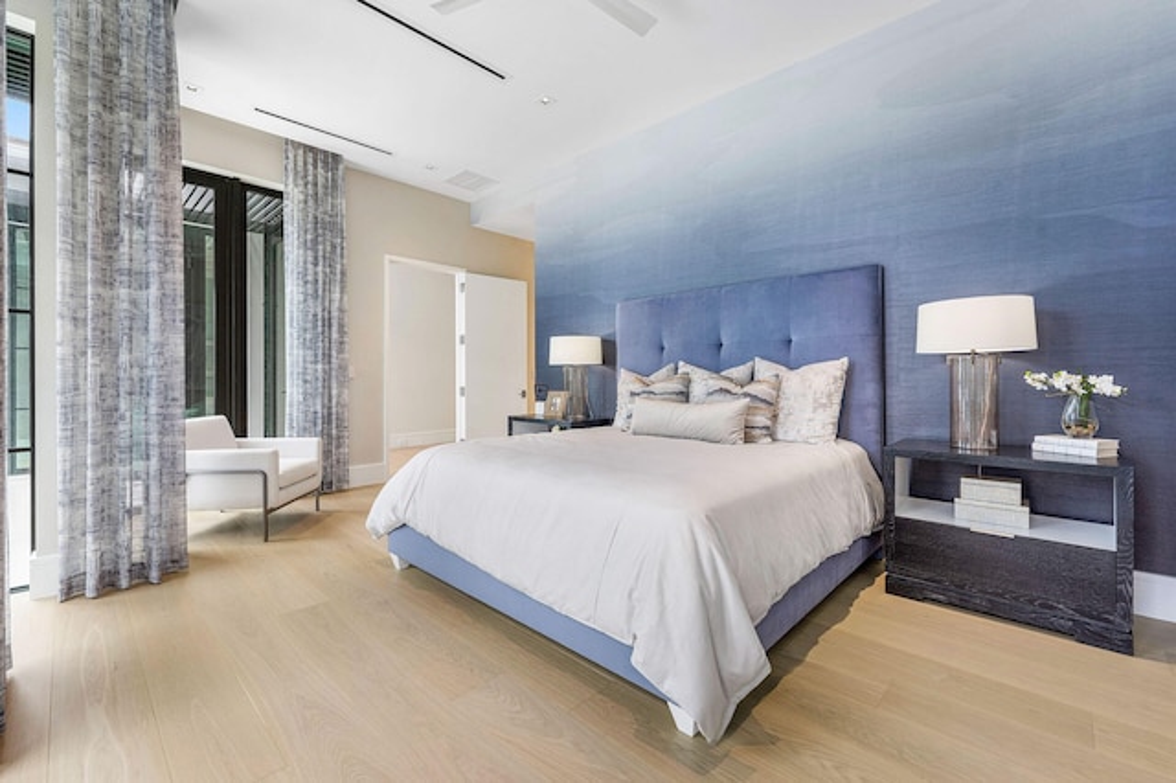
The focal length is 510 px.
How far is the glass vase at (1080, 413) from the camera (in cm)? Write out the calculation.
Opposite edges: (1080, 393), (1079, 438)
Physical size ≈ 19.1 cm
Apparent size = sqrt((1080 - 1079)^2 + (438 - 393)^2) = 45 px
Distance from the camera = focal length * physical size / apparent size = 510 * 19.1 / 45 = 216.5 cm
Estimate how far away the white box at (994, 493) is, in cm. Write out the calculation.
Opposite edges: (959, 488), (1022, 493)
Physical size ≈ 28.7 cm
Apparent size = sqrt((1022 - 959)^2 + (493 - 488)^2) = 63 px
Distance from the camera = focal length * physical size / apparent size = 510 * 28.7 / 63 = 232.3 cm
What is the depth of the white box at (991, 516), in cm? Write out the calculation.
Opposite edges: (953, 510), (1030, 518)
Physical size ≈ 34.7 cm
Apparent size = sqrt((1030 - 953)^2 + (518 - 510)^2) = 77 px
Distance from the camera = focal length * physical size / apparent size = 510 * 34.7 / 77 = 229.8 cm
